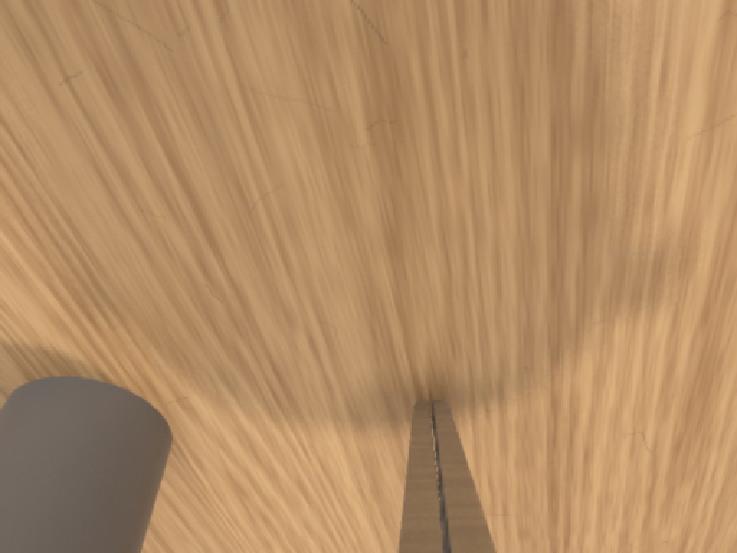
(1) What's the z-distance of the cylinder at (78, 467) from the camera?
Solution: That's 4.3 inches.
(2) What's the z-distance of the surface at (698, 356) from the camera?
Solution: That's 4.6 inches.
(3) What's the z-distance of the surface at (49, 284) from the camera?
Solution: That's 4.2 inches.
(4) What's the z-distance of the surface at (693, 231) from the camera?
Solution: That's 3.9 inches.
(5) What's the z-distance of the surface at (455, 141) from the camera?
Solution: That's 3.5 inches.
